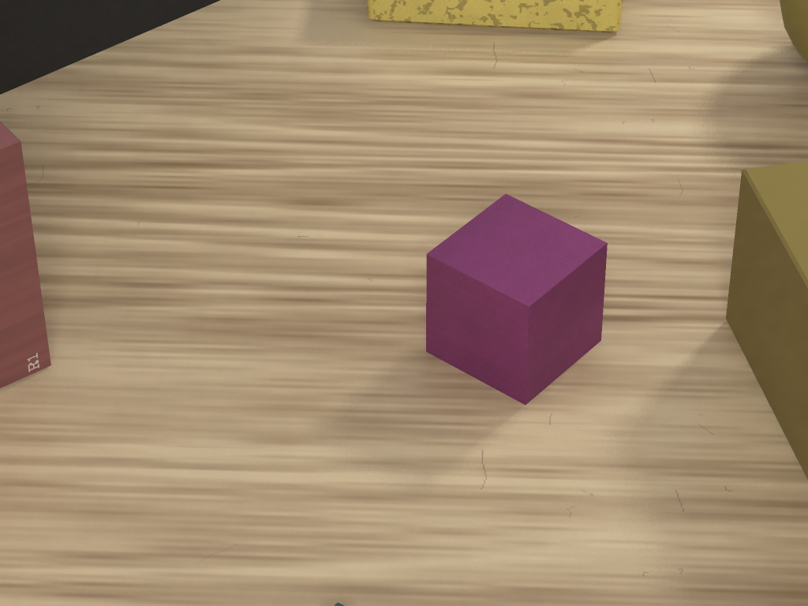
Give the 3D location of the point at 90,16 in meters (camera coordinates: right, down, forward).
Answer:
(-0.104, -0.095, 0.777)

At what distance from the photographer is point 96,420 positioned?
647 millimetres

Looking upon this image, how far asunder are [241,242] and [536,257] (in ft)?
0.350

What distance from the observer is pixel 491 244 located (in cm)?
64.9

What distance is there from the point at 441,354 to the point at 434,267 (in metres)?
0.030

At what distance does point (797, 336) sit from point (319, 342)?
139 mm

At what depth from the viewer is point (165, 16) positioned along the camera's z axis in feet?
2.622

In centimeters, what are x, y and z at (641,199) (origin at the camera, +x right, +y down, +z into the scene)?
(7.3, -3.2, 72.4)

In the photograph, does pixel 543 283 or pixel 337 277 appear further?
pixel 337 277

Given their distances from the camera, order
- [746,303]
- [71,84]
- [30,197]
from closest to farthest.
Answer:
[746,303]
[30,197]
[71,84]

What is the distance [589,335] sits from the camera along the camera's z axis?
0.665 meters

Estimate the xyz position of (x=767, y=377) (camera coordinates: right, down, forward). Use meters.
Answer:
(0.100, 0.021, 0.648)

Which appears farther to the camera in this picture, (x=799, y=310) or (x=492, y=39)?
(x=492, y=39)

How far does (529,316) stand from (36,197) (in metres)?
0.179

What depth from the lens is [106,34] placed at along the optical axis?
78.6 centimetres

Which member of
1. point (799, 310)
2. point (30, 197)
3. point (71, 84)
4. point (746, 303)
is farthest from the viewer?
point (71, 84)

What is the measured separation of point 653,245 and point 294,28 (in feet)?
0.539

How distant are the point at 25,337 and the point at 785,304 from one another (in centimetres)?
20.9

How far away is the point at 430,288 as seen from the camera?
0.653 meters

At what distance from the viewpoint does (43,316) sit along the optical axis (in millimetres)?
652

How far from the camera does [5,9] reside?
0.752 meters

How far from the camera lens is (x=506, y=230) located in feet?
2.146
